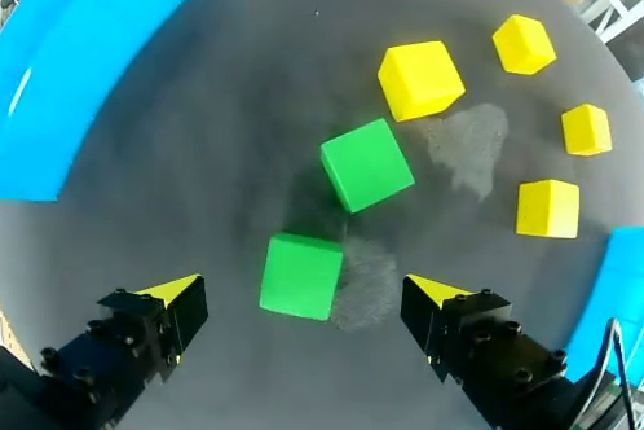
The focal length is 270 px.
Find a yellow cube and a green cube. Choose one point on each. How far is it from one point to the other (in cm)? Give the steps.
Yellow cube: at (418, 75), depth ≈ 10.6 cm
Green cube: at (364, 161), depth ≈ 10.4 cm
Offset across the image ≈ 4.6 cm
Depth offset = 10.6 - 10.4 = 0.2 cm
Straight-line distance = √(offset across the image² + depth offset²) = √(4.6² + 0.2²) = 4.6 cm
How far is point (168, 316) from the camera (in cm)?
6.8
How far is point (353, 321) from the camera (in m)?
0.12
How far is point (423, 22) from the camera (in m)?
0.14
